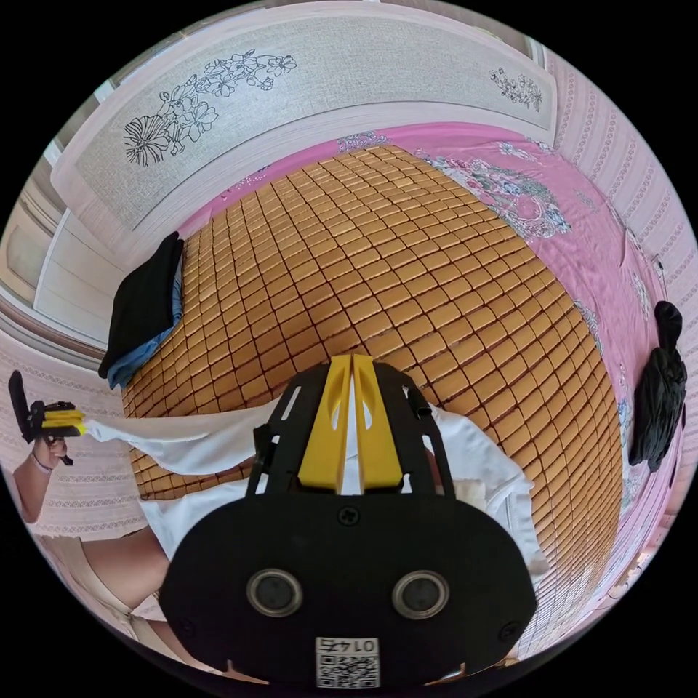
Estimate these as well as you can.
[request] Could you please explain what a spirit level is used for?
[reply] A spirit level is used to check whether a surface is perfectly horizontal or vertical.
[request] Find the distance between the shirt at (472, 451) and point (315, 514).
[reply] 20.7 cm
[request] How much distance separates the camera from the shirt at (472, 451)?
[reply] 18.2 cm
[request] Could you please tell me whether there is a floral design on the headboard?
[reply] Yes, the headboard has flowers drawn on it in dark outlines.
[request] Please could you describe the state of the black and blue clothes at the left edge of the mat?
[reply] They are folded and stacked in a pile.
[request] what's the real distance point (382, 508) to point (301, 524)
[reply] 2.2 cm
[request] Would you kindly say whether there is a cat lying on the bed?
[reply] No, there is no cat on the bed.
